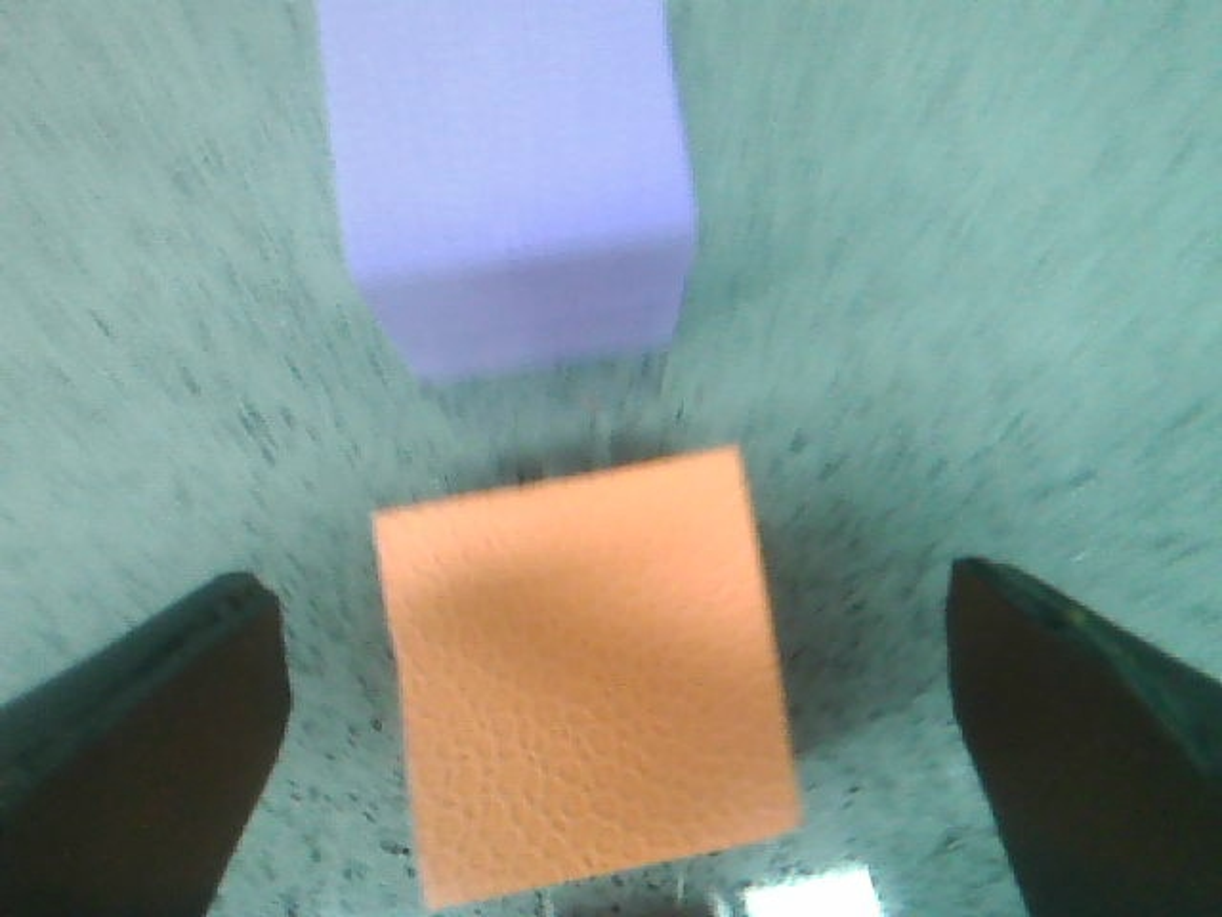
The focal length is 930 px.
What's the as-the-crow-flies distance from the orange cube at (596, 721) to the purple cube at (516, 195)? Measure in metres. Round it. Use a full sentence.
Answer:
The direct distance between the orange cube at (596, 721) and the purple cube at (516, 195) works out to 0.09 metres.
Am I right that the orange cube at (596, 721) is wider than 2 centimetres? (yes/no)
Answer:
yes
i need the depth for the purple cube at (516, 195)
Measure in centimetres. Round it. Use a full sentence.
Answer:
The purple cube at (516, 195) appears at a camera distance of 16 centimetres.
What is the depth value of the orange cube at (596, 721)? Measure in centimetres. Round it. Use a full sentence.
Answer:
The orange cube at (596, 721) sits 14 centimetres from the camera.
